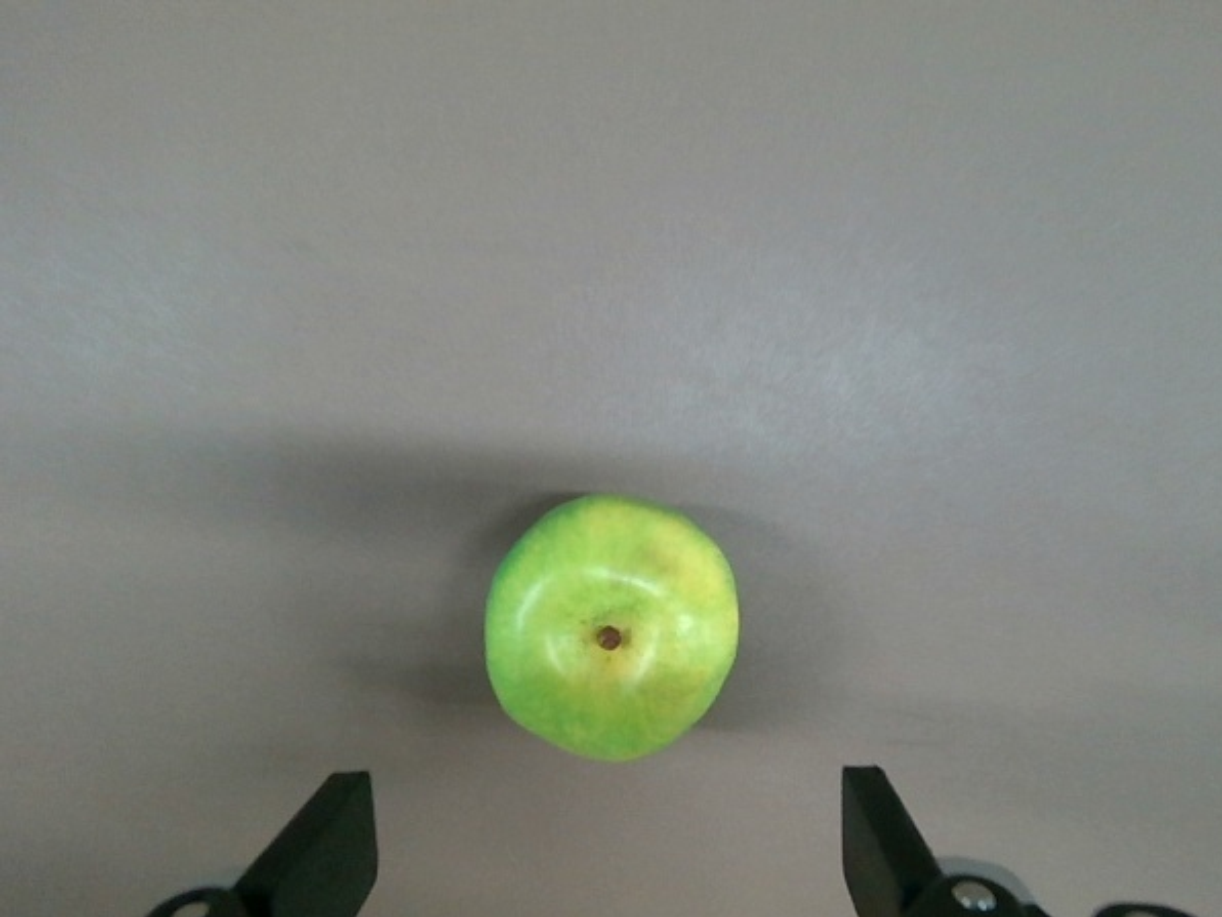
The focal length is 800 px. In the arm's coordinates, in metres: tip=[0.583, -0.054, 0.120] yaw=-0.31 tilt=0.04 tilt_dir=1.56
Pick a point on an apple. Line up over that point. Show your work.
Apple: at (609, 626)
Going straight down, the gripper lands at: (623, 693)
Error right in the picture ≈ -0.004 m
Error up in the picture ≈ 0.019 m
Picture right, in the arm's axes = (cos(yaw), sin(yaw)) = (cos(-0.31), sin(-0.31)) = (0.952, -0.305)
Picture up, in the arm's axes = (-sin(yaw), cos(yaw)) = (0.305, 0.952)
Move = error right × picture right + error up × picture up = -0.004 × (0.952, -0.305) + 0.019 × (0.305, 0.952) = (0.002, 0.019) m
New position = tip + move = (0.583, -0.054) + (0.002, 0.019) = (0.585, -0.035) m
Length of the move = √(0.002² + 0.019²) = 0.019 m
Lined up before the move (within 0.02 m)? 0.019 < 0.02, so yes
